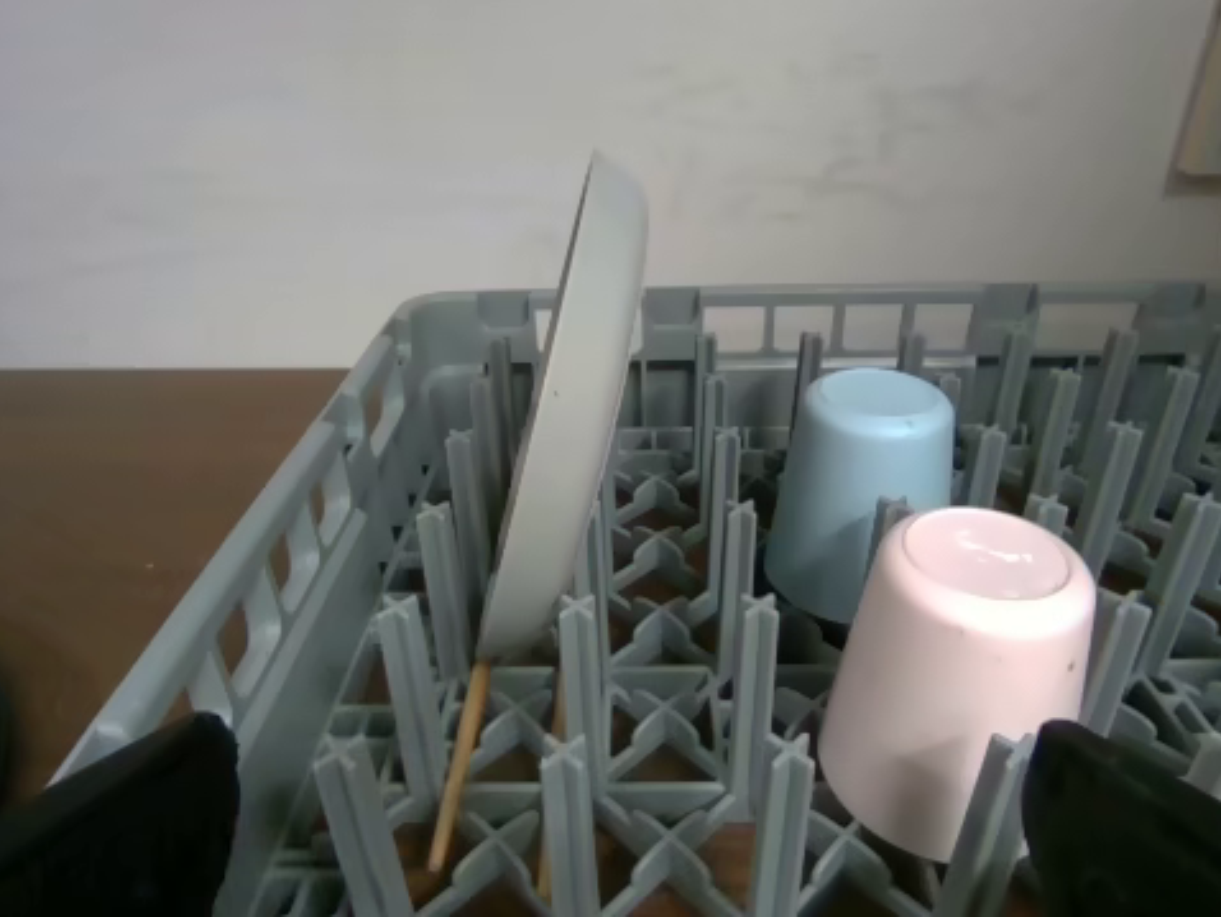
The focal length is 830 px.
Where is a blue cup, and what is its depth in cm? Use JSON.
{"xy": [874, 432], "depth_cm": 29.9}
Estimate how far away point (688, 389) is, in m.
0.495
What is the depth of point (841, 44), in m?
0.522
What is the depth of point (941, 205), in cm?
56.7
